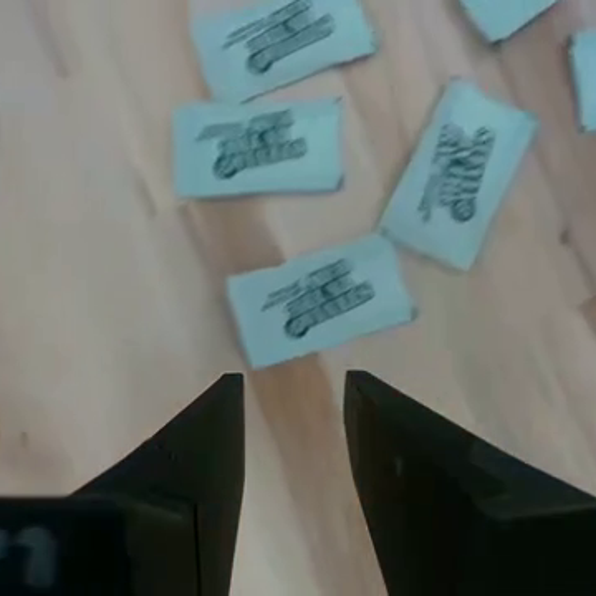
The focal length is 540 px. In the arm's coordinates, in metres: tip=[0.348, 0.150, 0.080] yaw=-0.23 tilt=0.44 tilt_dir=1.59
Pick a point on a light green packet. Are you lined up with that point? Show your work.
Light green packet: at (310, 303)
Spot straight below the gripper: (307, 374)
Offset right in the picture ~ 0.001 m
Offset up in the picture ~ 0.026 m
Picture right, in the arm's axes = (cos(yaw), sin(yaw)) = (cos(-0.23), sin(-0.23)) = (0.974, -0.228)
Picture up, in the arm's axes = (-sin(yaw), cos(yaw)) = (0.228, 0.974)
Move = offset right * picture right + offset up * picture up = 0.001 * (0.974, -0.228) + 0.026 * (0.228, 0.974) = (0.007, 0.025) m
New position = tip + move = (0.348, 0.150) + (0.007, 0.025) = (0.355, 0.175) m
Distance to move = sqrt(0.007**2 + 0.025**2) = 0.026 m
Lined up (within 0.02 m)? 0.026 >= 0.02, so no
